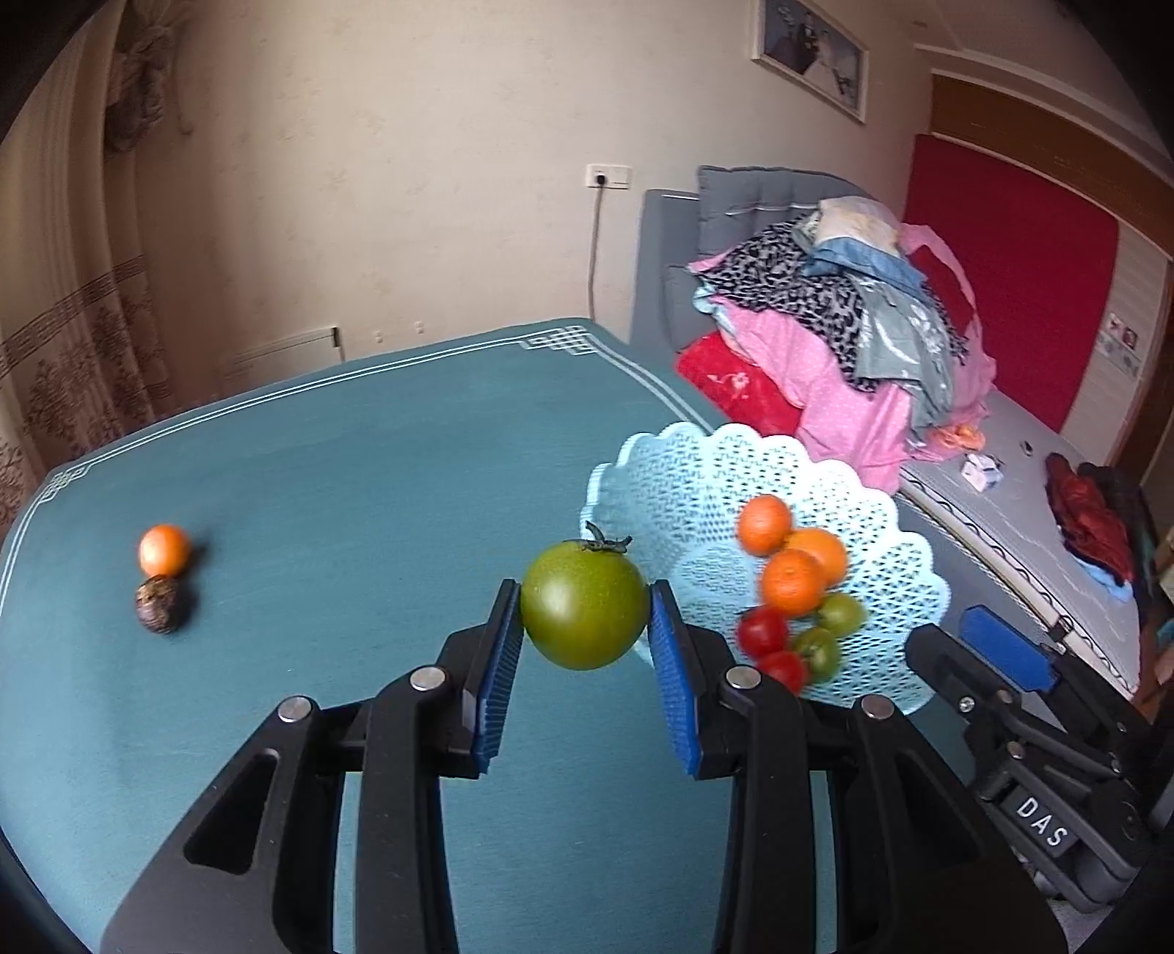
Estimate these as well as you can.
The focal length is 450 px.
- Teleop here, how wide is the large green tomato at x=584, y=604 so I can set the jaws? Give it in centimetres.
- 3.3 cm
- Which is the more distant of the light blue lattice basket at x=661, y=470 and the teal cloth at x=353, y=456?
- the teal cloth
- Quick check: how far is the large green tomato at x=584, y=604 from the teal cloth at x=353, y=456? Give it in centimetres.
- 28.9 cm
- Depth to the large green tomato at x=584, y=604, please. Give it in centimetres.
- 10.6 cm
